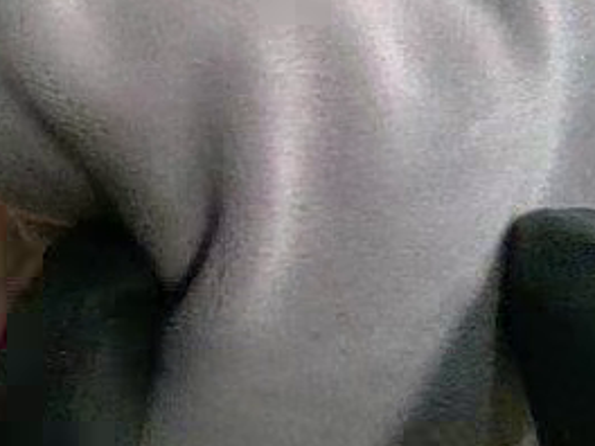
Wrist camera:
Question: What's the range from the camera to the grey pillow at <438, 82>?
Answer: 92 mm

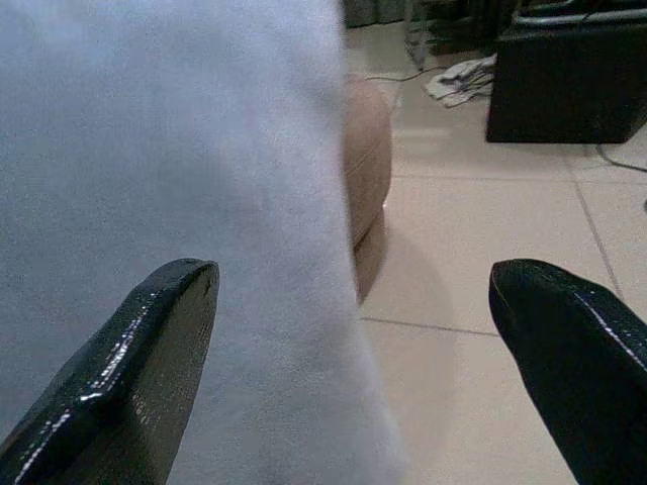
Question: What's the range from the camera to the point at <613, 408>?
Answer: 66 mm

